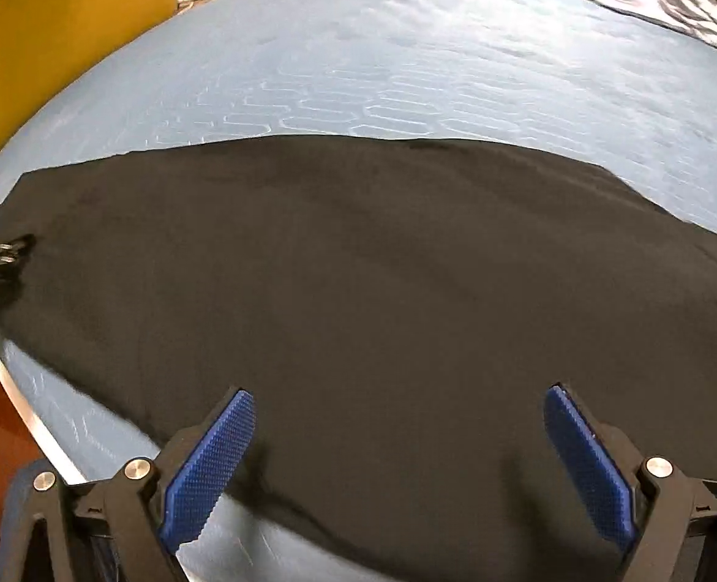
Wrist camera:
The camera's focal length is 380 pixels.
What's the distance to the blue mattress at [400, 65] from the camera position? 0.335 m
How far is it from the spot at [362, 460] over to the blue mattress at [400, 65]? 0.360 m
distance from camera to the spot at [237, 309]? 0.177 m
